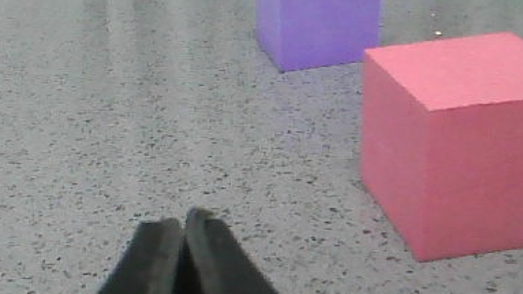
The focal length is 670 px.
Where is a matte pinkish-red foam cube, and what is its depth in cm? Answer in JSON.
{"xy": [481, 126], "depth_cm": 21.5}
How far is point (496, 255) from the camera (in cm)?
23.4
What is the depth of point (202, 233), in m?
0.111
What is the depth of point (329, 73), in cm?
39.4
